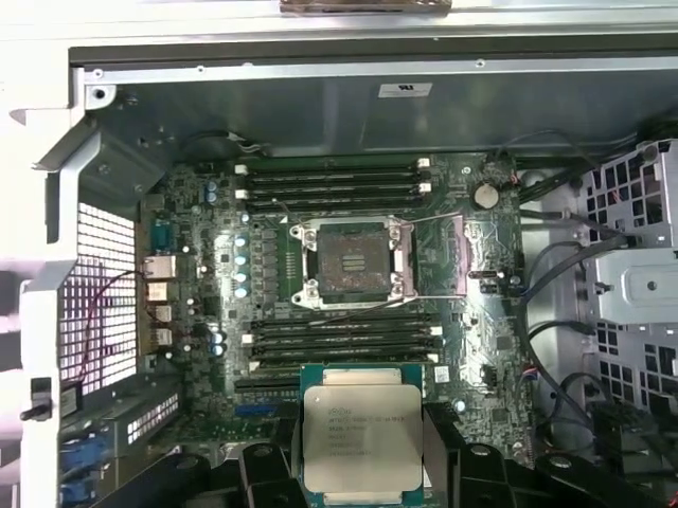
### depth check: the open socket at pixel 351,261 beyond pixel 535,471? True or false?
true

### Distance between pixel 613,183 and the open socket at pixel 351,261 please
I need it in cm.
21.7 centimeters

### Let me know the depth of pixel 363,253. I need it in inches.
13.7 inches

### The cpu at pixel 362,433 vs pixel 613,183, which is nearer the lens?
the cpu at pixel 362,433

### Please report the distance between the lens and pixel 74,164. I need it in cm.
21.4 centimeters

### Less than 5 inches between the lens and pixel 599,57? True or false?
false

